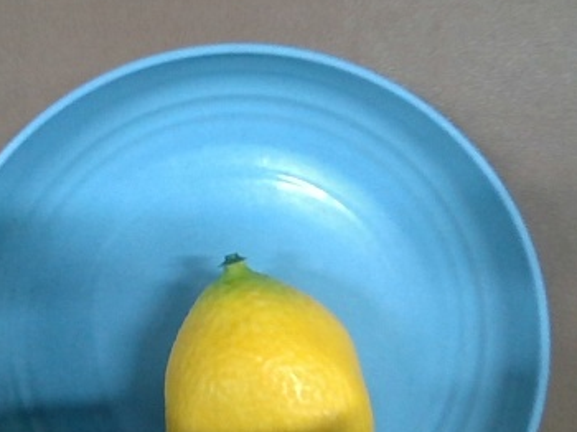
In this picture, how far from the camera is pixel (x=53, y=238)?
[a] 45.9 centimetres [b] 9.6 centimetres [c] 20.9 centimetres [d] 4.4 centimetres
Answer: c
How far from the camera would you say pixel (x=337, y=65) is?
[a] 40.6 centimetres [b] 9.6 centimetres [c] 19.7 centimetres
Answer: c
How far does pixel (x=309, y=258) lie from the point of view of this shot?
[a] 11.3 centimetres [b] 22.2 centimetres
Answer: b
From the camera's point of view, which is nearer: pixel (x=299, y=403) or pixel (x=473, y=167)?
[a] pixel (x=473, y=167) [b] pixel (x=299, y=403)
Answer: b
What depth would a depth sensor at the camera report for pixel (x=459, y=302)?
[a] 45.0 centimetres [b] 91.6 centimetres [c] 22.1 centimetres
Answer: c
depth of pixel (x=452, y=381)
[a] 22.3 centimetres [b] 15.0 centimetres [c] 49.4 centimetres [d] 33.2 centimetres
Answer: a
